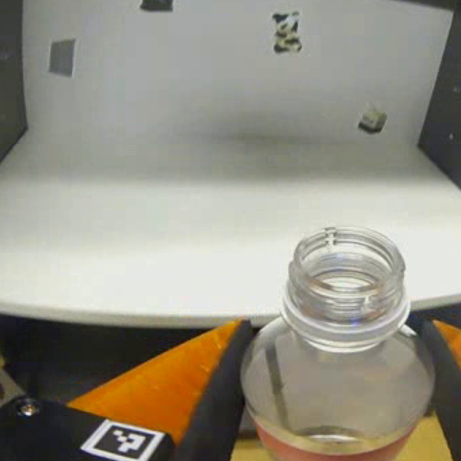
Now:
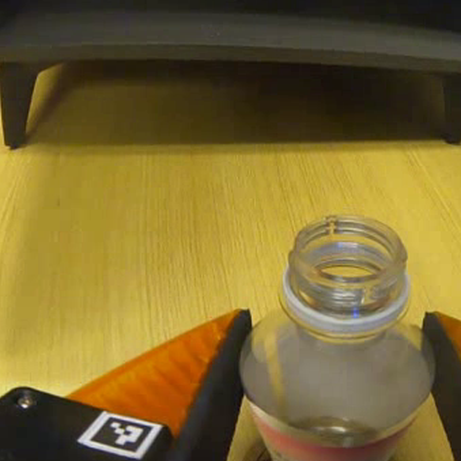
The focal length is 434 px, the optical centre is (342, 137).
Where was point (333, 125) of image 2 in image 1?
hidden
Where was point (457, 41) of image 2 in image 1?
hidden
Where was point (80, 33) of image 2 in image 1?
hidden
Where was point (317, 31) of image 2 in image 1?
hidden
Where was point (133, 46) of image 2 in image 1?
hidden
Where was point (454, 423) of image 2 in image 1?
on the gripper
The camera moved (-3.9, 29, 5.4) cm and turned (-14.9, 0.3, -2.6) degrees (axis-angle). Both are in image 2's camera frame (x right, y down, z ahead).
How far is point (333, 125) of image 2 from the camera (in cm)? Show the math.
In image 1: hidden, so can't triangulate
Depth by eye ≈ 44.9 cm
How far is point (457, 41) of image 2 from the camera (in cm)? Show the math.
In image 1: hidden, so can't triangulate
Depth by eye ≈ 40.1 cm
